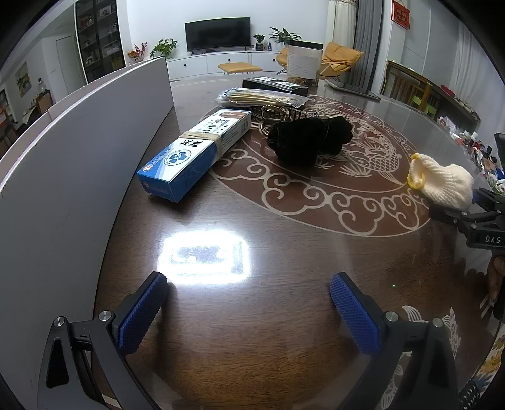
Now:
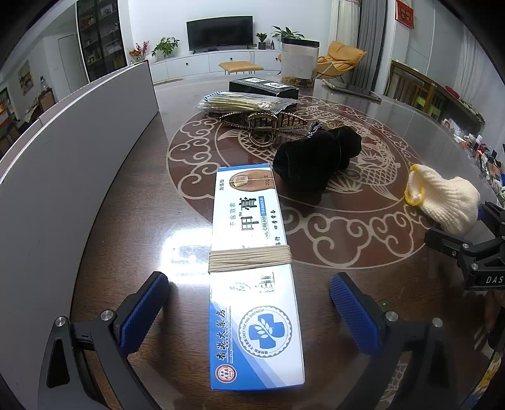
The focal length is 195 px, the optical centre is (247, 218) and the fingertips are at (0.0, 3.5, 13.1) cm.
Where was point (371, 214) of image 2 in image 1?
[382, 194]
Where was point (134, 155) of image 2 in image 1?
[154, 146]
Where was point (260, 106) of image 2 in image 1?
[282, 101]
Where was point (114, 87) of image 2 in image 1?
[130, 81]
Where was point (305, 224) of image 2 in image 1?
[329, 200]
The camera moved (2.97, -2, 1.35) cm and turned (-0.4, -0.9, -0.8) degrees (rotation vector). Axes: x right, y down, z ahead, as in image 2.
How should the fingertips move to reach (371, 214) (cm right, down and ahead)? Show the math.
In image 1: (382, 194)
Lens distortion: too large to triangulate
Depth ≈ 14.6 cm
Right of the camera ≈ 10.9 cm
Down from the camera ≈ -0.4 cm
Offset = (right, down, depth) - fingertips = (10.9, -0.4, 14.6) - (0.0, 3.5, 13.1) = (10.9, -3.9, 1.5) cm
Is that point where the fingertips would close? no
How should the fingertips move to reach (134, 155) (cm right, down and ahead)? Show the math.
In image 1: (154, 146)
Lens distortion: too large to triangulate
Depth ≈ 20.4 cm
Right of the camera ≈ -14.2 cm
Down from the camera ≈ -8.0 cm
Offset = (right, down, depth) - fingertips = (-14.2, -8.0, 20.4) - (0.0, 3.5, 13.1) = (-14.2, -11.5, 7.3) cm
Is that point where the fingertips would close? no
